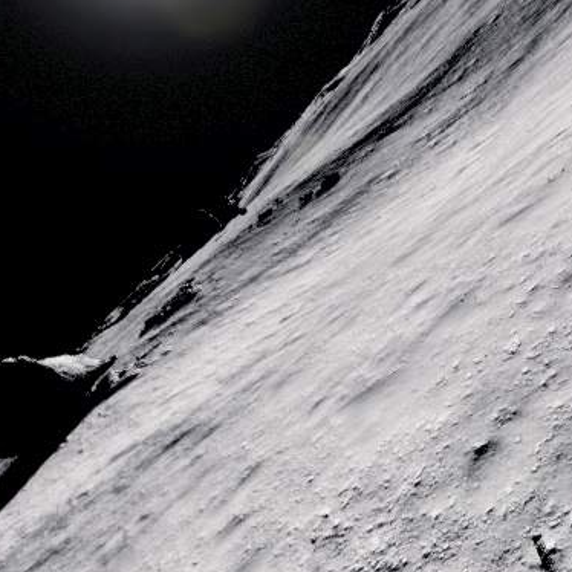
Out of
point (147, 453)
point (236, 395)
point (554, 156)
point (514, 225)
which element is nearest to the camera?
point (514, 225)

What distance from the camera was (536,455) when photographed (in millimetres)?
3812

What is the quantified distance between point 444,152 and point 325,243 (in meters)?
8.27

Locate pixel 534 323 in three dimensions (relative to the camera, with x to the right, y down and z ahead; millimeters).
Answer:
(2688, 397, 5075)

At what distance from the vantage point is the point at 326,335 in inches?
450

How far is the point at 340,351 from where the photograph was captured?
959cm

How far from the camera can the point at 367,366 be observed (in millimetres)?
7811

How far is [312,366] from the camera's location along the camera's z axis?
1020 cm

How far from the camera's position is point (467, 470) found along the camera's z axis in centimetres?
424

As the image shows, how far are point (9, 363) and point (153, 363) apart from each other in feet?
23.6

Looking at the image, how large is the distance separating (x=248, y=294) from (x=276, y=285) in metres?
2.86

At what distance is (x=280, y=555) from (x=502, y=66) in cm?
3342

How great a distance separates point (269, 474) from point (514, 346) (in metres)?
4.01

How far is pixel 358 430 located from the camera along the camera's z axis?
20.7ft

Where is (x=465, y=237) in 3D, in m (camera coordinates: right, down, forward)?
(3.64, -0.99, 9.47)

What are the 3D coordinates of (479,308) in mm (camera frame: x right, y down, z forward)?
(2604, 283, 6372)

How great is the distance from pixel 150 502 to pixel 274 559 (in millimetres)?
6070

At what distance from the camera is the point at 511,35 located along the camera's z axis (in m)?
32.8

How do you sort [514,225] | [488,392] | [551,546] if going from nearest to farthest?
1. [551,546]
2. [488,392]
3. [514,225]

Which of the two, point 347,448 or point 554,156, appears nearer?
point 347,448

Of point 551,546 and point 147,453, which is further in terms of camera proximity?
point 147,453

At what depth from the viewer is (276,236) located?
38.5 metres

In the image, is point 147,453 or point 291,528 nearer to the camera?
point 291,528
